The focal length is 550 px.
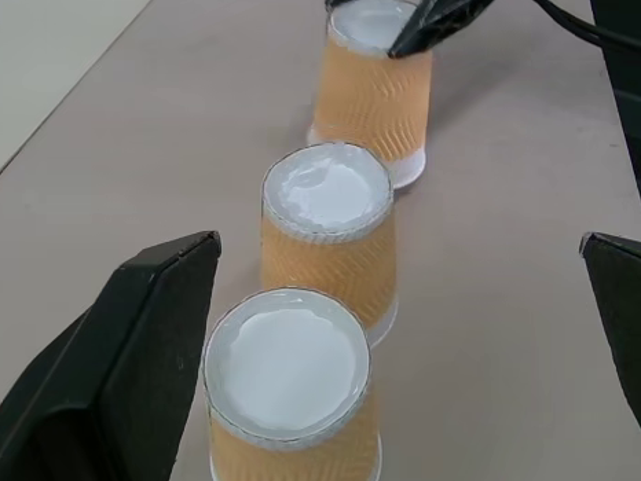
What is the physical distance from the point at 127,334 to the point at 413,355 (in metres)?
0.216

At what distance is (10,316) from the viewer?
282 millimetres

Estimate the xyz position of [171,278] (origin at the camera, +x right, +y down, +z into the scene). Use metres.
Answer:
(-0.021, 0.005, 0.080)

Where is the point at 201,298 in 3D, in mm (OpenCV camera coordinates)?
(-20, 10, 95)

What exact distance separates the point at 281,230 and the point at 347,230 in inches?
1.07

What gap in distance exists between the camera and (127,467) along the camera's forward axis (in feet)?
0.217

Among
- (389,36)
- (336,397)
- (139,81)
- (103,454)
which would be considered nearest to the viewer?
(103,454)

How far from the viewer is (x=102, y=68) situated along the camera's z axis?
0.415 m

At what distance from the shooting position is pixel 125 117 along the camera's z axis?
0.377m

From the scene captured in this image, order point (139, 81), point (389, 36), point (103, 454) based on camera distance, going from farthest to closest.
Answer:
1. point (139, 81)
2. point (389, 36)
3. point (103, 454)

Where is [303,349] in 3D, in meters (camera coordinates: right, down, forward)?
(-0.006, 0.037, 0.186)

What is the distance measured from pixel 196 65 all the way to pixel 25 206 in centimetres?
16.5

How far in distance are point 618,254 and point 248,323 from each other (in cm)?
13.0

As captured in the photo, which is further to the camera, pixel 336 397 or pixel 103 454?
pixel 336 397

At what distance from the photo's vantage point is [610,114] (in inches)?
15.17

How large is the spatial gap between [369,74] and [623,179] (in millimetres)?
197

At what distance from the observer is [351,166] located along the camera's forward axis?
9.19 inches

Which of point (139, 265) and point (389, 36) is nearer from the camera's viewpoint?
point (139, 265)

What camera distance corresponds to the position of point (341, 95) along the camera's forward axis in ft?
0.936

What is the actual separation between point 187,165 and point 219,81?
9.0 centimetres

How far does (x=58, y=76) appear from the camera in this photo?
0.407m

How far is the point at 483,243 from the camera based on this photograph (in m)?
0.311

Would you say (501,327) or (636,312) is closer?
(636,312)
